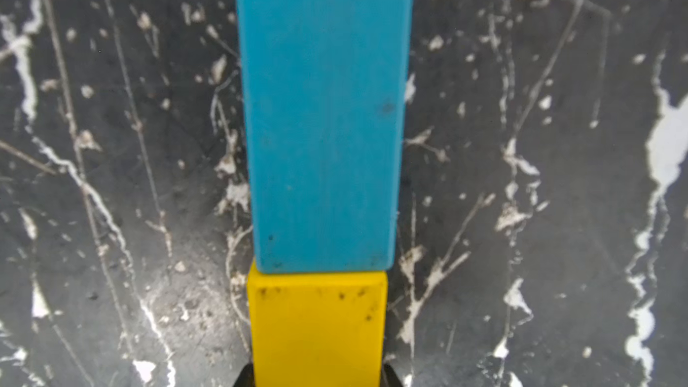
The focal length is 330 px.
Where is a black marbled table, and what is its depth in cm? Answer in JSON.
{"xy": [67, 146], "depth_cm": 7.5}
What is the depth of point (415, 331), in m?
0.094
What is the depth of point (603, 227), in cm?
8.6
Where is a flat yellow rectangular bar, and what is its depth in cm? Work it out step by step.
Position in the image: (317, 332)
Edge pixels: (254, 374), (379, 379)
Apparent size = sqrt((379 - 254)**2 + (379 - 374)**2) = 125 px
Physical size ~ 2.9 cm
Depth = focal length * physical size / apparent size = 330 * 2.9 / 125 = 7.7 cm
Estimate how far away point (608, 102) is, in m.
0.076
